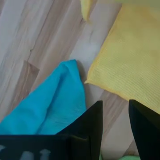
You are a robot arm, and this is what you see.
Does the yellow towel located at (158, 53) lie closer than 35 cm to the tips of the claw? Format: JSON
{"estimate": true}

